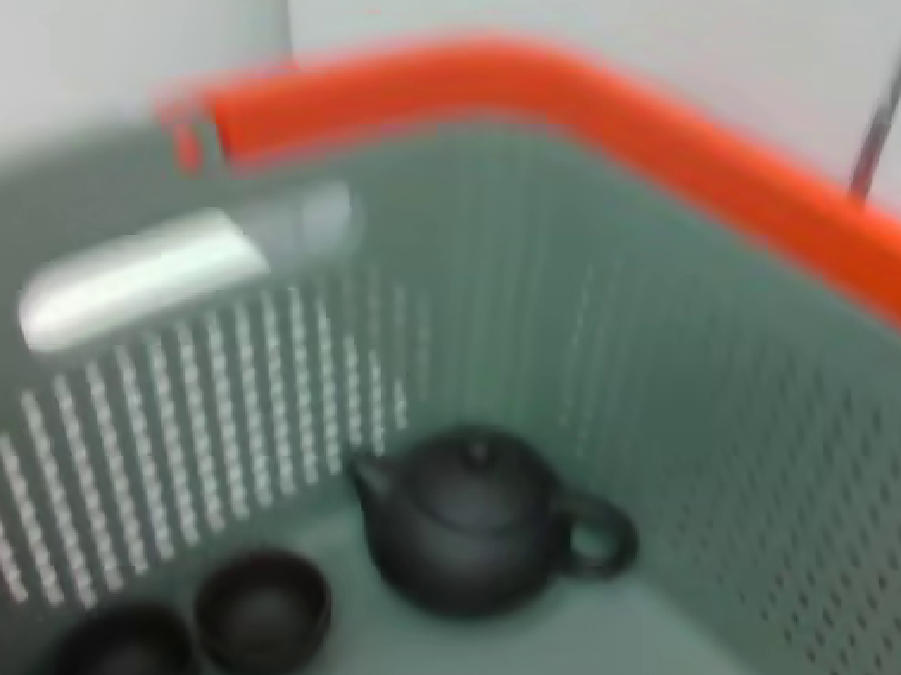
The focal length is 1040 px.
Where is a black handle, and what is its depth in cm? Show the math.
Location: (582, 508)
Endpoints: (597, 498), (597, 577)
Size in the image = 577 - 498 = 79 px
True size: about 3.2 cm
Distance from the camera = focal length * true size / size in the image = 1040 * 3.2 / 79 = 42.1 cm
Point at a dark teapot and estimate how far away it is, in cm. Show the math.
Location: (470, 520)
Endpoints: (372, 553), (573, 492)
Size in the image = sqrt((573 - 372)^2 + (553 - 492)^2) = 210 px
True size: about 8.1 cm
Distance from the camera = focal length * true size / size in the image = 1040 * 8.1 / 210 = 40.1 cm
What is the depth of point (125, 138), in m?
0.29
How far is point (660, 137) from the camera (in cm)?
33.0
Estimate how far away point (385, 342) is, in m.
0.39
